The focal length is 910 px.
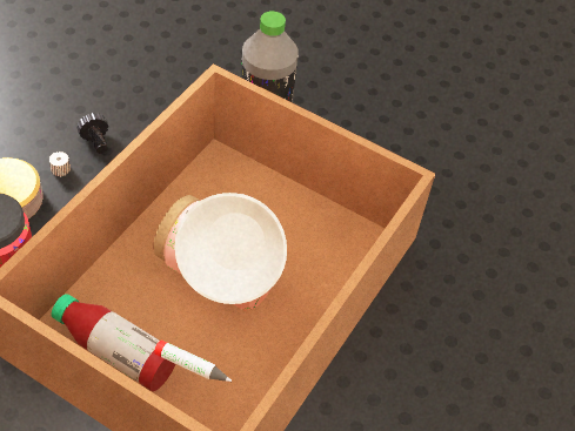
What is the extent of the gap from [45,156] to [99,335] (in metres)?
0.305

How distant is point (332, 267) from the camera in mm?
1069

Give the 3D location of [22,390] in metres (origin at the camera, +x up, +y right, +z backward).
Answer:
(-0.182, -0.274, -0.945)

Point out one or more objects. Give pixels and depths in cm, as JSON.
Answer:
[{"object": "marker", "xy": [189, 362], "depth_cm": 90.4}, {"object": "bolt", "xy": [94, 130], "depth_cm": 114.3}, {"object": "bowl", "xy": [231, 248], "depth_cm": 95.9}]

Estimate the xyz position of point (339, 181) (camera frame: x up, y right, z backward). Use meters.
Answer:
(0.041, 0.062, -1.099)

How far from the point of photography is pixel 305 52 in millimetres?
1303

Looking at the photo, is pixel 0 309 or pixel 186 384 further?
pixel 186 384

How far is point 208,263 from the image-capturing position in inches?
37.73

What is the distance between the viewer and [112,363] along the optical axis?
0.941 metres

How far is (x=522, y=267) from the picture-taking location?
109.5cm

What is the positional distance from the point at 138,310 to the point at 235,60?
1.415 feet

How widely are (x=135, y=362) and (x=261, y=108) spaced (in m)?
0.343

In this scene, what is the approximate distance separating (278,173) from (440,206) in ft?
0.680

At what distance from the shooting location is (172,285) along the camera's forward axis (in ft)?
3.397

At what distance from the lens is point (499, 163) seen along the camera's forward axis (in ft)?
3.927

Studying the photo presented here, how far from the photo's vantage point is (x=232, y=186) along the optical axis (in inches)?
44.64
